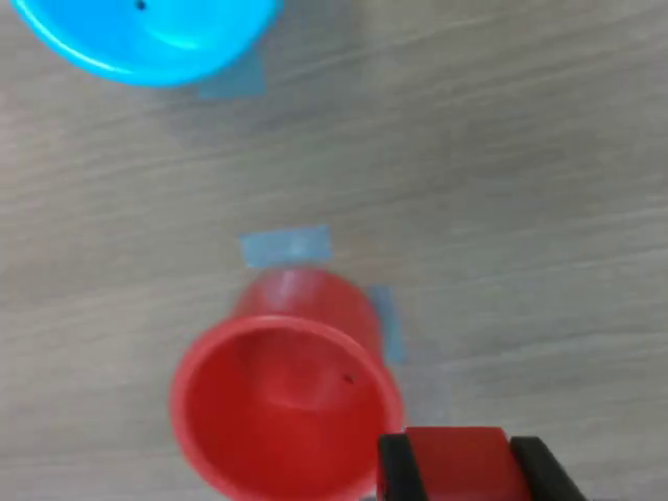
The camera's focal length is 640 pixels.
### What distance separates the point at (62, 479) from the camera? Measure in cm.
The point at (62, 479) sits about 37.7 cm away.

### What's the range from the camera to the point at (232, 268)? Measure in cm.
I'd say 32.0 cm.

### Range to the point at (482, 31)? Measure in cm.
Looks like 27.1 cm.

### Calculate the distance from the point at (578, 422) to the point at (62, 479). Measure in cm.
About 29.2 cm, straight-line.

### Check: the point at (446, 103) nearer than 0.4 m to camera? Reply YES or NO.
YES

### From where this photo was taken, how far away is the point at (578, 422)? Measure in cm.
Close to 33.3 cm.

